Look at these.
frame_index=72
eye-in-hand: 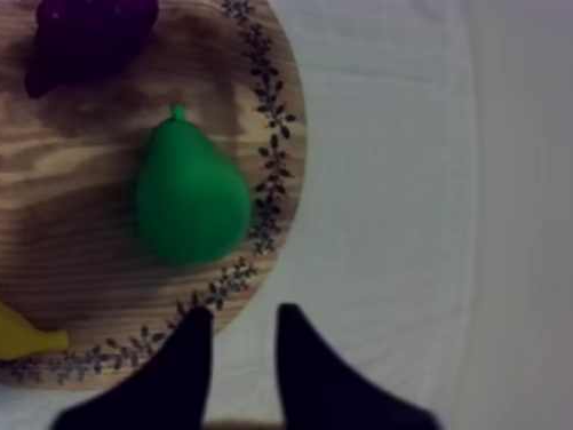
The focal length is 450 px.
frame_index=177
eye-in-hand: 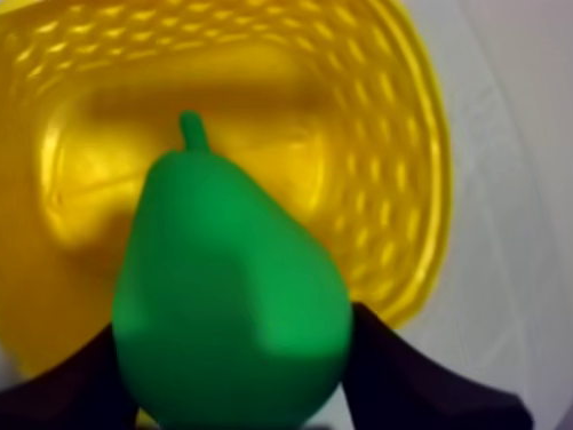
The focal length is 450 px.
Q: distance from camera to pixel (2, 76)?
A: 0.153 m
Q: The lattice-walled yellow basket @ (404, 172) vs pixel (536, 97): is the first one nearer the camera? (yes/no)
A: Yes
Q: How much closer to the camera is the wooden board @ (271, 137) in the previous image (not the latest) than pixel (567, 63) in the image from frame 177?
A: 0.051 m
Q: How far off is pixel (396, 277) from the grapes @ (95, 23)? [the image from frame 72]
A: 0.295 m
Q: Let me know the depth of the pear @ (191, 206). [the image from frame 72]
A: 0.216 m
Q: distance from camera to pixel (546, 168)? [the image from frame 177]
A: 0.383 m
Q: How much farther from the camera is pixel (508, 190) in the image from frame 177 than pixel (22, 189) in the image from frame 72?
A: 0.151 m
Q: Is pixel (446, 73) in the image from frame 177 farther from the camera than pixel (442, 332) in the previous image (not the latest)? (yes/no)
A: No
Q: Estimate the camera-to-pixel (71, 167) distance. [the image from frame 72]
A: 0.234 m
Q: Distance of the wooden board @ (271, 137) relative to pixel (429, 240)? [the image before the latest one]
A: 0.181 m
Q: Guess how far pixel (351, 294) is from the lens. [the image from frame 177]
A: 0.240 m
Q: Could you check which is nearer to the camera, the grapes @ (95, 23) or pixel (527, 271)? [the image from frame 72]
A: The grapes @ (95, 23)
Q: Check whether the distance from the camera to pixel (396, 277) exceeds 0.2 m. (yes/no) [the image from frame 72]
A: Yes
